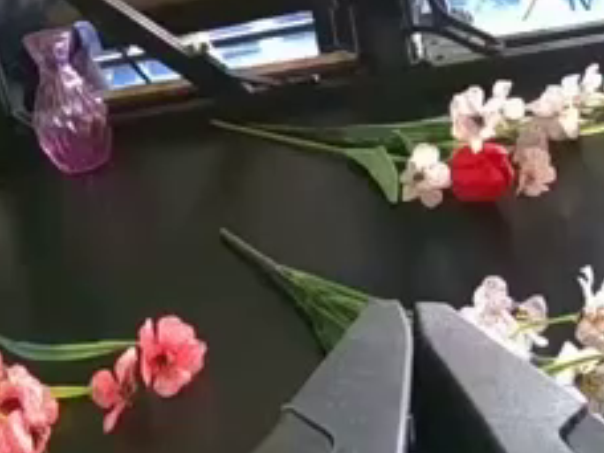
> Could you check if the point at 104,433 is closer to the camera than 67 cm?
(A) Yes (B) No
(A)
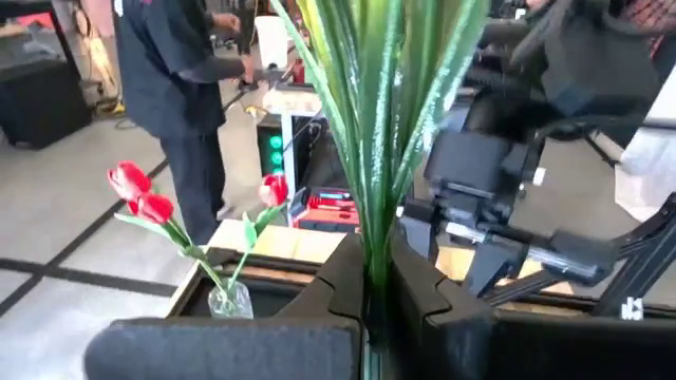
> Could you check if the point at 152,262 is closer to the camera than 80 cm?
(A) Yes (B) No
(B)
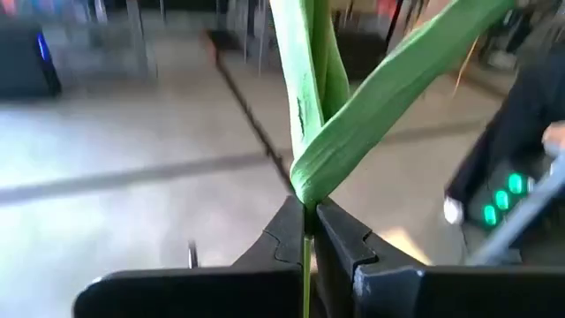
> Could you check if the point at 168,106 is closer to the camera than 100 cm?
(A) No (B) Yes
(A)
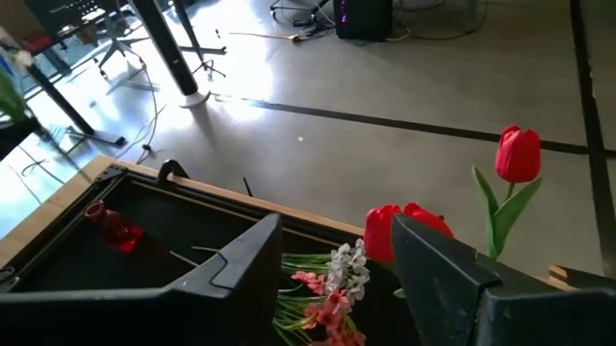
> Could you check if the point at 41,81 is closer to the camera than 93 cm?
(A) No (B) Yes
(A)
